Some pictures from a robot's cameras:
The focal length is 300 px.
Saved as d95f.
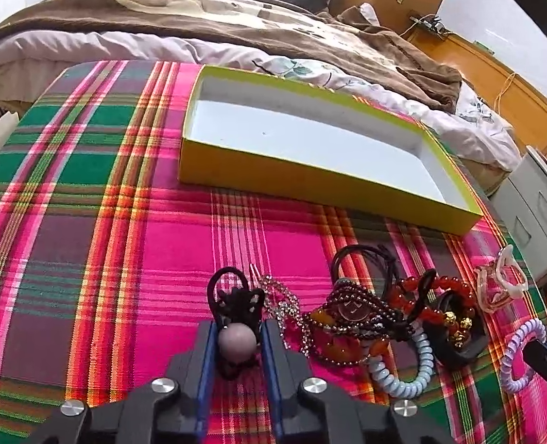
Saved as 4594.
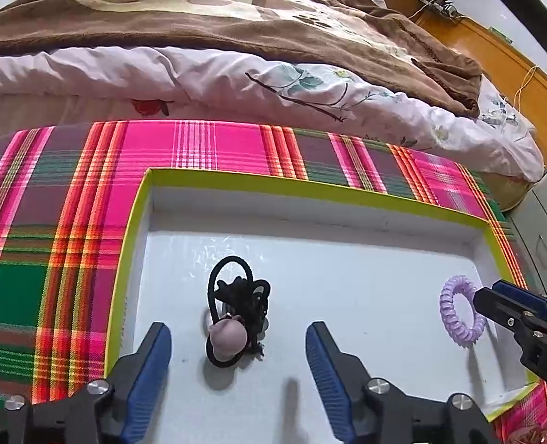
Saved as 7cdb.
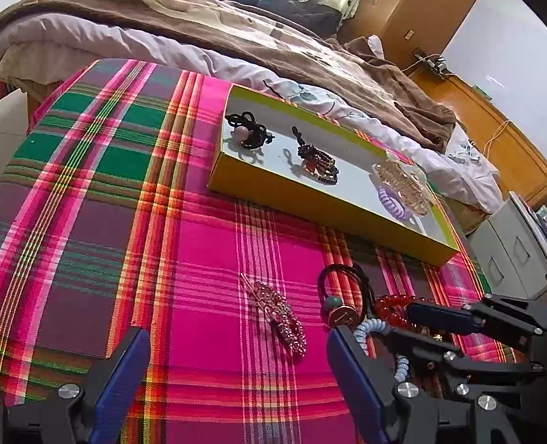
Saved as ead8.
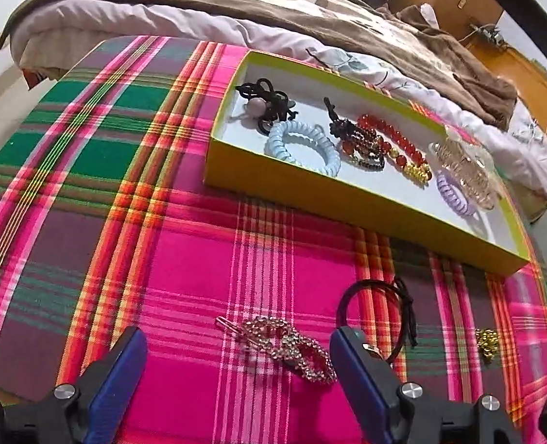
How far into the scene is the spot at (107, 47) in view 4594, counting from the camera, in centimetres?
38.7 cm.
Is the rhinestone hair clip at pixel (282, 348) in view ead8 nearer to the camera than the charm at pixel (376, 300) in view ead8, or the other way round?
The rhinestone hair clip.
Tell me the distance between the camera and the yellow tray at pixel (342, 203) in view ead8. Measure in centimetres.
16.9 cm.
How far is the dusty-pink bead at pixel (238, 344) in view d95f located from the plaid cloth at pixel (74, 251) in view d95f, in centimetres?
10.3 cm.
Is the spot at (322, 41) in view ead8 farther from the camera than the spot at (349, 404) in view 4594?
Yes.
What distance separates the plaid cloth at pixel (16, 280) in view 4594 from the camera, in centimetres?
11.7 cm.
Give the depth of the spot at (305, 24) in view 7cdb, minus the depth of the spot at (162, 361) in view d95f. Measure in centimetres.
191.8 cm.
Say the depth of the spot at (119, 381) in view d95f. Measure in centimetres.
10.2 cm.
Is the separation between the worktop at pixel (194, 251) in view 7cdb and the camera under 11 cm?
No.
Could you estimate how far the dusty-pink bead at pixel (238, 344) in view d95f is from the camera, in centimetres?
10.6 cm.
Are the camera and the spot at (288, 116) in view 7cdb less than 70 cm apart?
Yes.
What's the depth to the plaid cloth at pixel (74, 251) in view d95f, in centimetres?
13.4 cm.
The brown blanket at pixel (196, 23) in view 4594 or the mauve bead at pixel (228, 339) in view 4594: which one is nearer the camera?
The mauve bead.
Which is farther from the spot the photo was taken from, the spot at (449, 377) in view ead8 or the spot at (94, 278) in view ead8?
The spot at (449, 377) in view ead8.
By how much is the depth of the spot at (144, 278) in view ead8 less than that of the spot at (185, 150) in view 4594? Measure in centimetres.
8.4 cm.
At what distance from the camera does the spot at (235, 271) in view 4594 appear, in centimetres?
16.0 cm.
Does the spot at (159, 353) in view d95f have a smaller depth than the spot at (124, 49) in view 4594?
Yes.
